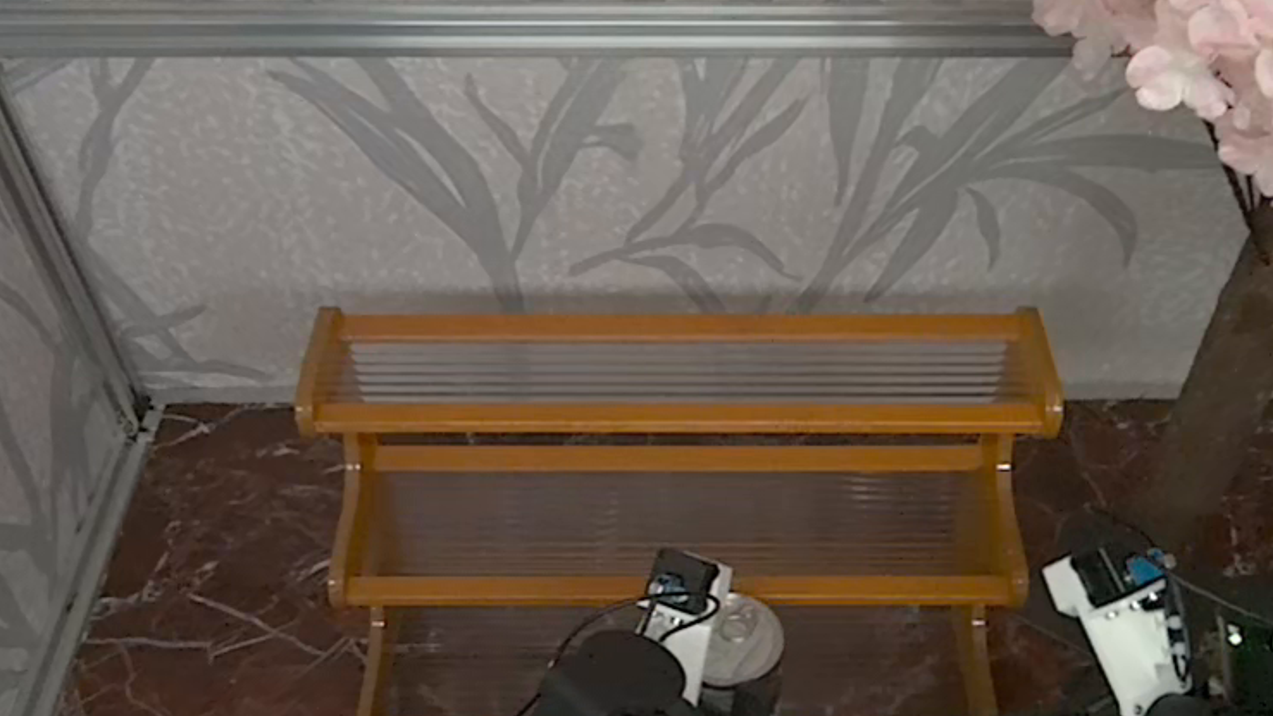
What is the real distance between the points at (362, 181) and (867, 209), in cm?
44.0
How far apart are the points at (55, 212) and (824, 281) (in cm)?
67.5
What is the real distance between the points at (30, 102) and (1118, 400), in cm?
99.7
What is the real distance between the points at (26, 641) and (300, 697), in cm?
27.8
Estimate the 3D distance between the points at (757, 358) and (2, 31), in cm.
67.1
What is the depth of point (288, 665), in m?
1.042
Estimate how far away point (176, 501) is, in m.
1.158
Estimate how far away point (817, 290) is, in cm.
119.0
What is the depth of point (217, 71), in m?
1.007
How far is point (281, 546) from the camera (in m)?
1.128
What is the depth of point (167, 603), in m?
1.085
